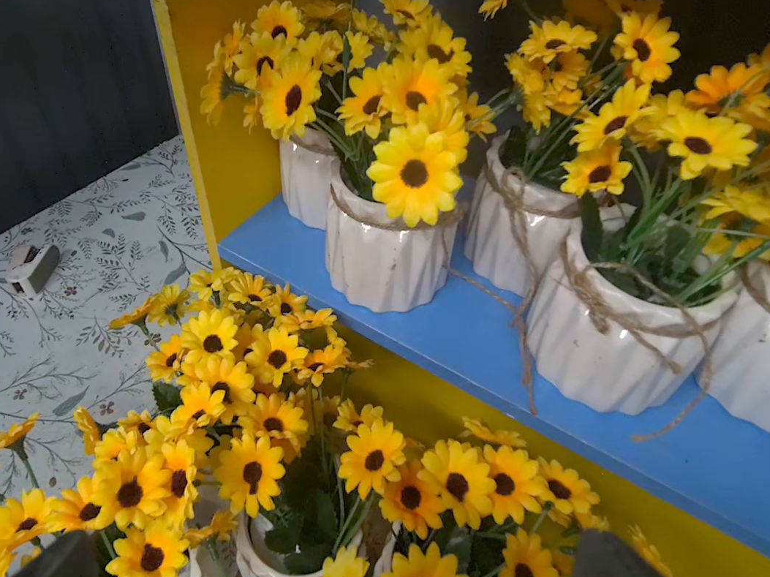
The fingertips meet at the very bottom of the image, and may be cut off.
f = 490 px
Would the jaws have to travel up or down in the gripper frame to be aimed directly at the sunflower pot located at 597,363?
down
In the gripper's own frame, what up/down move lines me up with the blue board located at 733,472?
down by 12.1 cm
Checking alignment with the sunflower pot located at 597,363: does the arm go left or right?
right
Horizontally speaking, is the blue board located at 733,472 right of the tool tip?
yes
